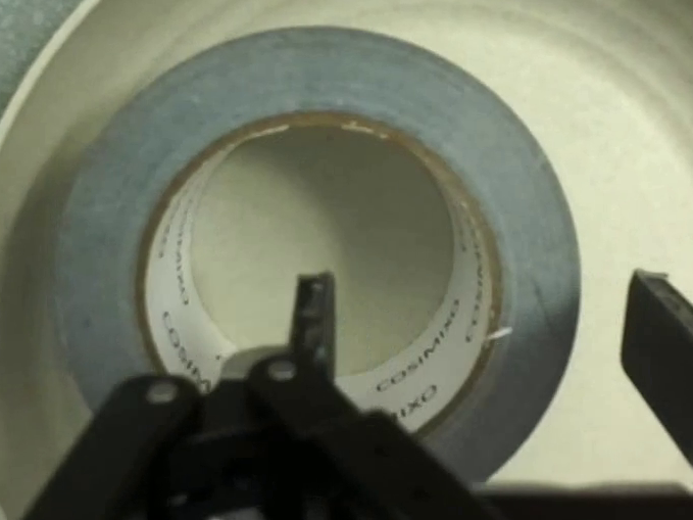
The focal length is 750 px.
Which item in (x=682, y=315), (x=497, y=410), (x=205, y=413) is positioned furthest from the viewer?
(x=497, y=410)

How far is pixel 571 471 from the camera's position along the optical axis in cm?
23.4

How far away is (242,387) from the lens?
0.415 feet

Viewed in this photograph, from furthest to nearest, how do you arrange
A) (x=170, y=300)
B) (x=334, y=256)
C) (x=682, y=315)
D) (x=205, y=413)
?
(x=334, y=256), (x=170, y=300), (x=682, y=315), (x=205, y=413)

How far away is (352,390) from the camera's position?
21.6 cm

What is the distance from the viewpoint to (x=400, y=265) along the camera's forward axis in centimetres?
21.8

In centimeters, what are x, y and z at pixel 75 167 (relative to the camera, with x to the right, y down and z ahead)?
(-7.1, -2.4, 19.3)

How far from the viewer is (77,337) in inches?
6.74

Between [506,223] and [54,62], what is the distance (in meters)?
0.11

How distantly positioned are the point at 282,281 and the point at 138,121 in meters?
0.07

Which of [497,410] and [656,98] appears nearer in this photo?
[497,410]

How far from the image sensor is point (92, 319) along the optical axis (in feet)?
0.56

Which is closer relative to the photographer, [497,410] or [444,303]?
[497,410]

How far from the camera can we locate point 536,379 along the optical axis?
17.0 cm

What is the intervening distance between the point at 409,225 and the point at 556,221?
0.06 meters

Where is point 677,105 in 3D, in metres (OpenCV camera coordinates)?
(0.092, -0.043, 0.207)

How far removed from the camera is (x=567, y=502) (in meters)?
0.10

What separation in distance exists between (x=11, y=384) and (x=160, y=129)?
0.277 feet

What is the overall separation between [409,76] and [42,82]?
0.280 ft

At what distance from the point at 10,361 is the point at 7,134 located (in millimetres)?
62

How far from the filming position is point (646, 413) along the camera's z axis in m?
0.23

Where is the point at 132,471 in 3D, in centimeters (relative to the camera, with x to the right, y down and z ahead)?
(-2.8, 2.7, 9.8)

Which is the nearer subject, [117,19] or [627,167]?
[117,19]
